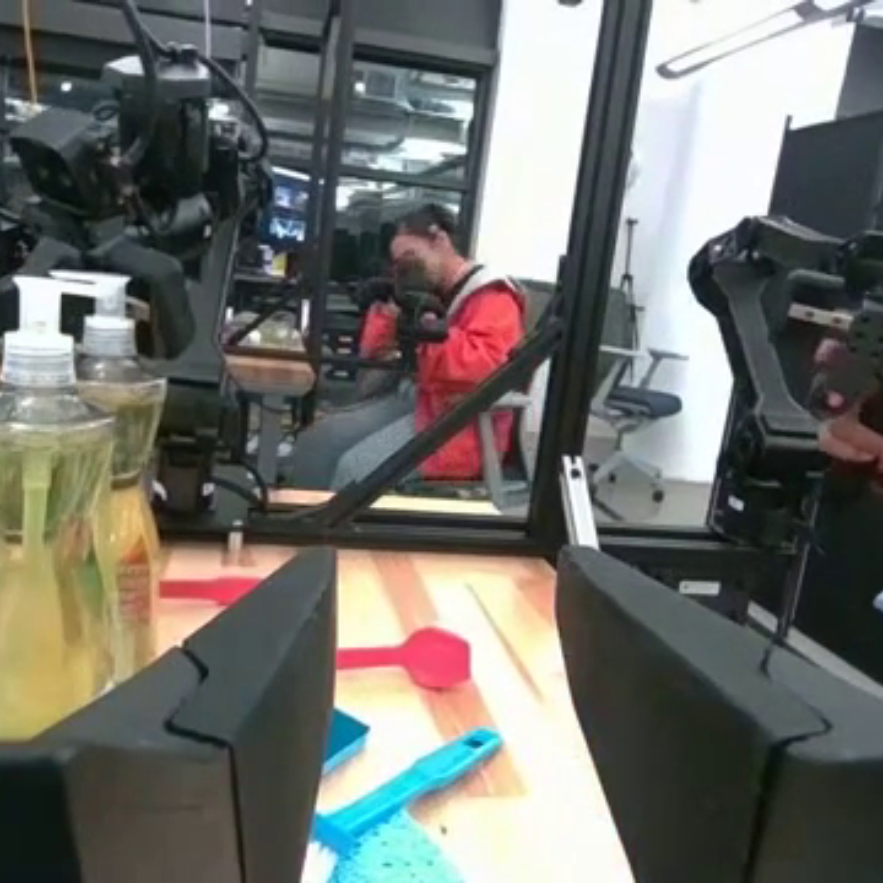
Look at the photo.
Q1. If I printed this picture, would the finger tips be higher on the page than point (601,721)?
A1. yes

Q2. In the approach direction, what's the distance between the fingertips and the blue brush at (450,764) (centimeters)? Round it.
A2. 25 centimeters

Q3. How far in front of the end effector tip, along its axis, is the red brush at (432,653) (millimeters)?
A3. 351 millimeters

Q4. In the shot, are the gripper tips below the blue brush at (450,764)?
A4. no

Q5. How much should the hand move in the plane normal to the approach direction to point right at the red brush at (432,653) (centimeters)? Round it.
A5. right 2 centimeters; down 25 centimeters

